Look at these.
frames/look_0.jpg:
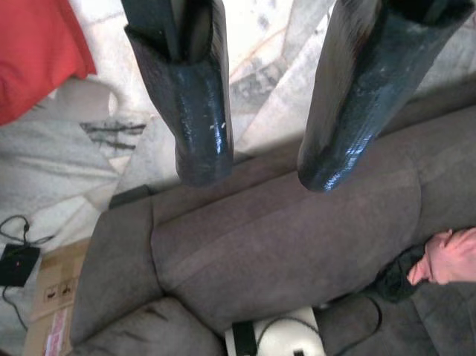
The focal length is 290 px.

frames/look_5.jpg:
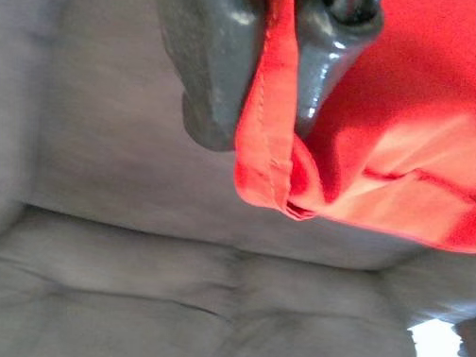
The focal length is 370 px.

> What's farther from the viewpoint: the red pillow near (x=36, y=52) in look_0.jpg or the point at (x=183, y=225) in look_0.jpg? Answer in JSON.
{"answer": "point at (x=183, y=225) in look_0.jpg"}
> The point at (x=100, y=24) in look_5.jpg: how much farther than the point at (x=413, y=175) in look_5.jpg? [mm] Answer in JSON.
{"answer_mm": 304}
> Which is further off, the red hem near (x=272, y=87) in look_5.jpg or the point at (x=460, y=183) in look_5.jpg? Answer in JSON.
{"answer": "point at (x=460, y=183) in look_5.jpg"}
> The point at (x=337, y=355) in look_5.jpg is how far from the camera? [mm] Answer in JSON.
{"answer_mm": 958}
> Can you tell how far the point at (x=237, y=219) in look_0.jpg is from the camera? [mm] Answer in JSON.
{"answer_mm": 740}
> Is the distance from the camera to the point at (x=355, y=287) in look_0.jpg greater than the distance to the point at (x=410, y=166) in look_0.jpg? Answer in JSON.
{"answer": true}
